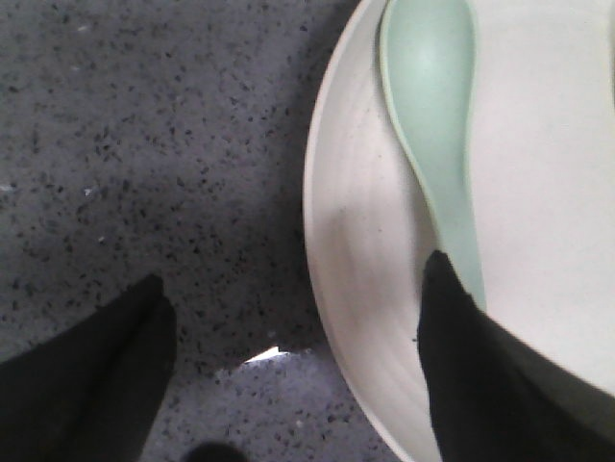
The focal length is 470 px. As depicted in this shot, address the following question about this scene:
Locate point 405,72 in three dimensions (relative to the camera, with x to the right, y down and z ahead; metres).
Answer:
(0.034, -0.048, 0.165)

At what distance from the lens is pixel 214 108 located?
172 mm

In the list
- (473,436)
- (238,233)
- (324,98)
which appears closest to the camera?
(473,436)

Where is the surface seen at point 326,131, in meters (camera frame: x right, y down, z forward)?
(0.006, -0.025, 0.153)

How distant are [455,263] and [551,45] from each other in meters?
0.101

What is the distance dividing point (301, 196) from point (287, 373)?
0.215 ft

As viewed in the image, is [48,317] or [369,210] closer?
[48,317]

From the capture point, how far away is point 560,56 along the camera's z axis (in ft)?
0.647

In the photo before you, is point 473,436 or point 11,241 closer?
point 473,436

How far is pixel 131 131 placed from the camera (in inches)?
6.52

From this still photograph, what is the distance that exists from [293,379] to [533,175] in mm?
129

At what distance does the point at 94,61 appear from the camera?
16.4 centimetres

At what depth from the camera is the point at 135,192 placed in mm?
165

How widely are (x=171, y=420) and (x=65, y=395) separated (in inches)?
4.20

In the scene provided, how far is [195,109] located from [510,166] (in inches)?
5.09

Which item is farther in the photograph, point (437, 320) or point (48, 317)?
point (48, 317)

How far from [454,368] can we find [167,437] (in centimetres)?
11.5

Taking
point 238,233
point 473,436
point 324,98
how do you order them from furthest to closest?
point 238,233
point 324,98
point 473,436

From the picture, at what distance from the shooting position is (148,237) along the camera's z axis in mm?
165

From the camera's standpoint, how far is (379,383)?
16.3 centimetres

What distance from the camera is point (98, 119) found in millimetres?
163

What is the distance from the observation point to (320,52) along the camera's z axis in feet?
0.596

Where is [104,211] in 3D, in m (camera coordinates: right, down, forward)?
(-0.070, 0.001, 0.162)
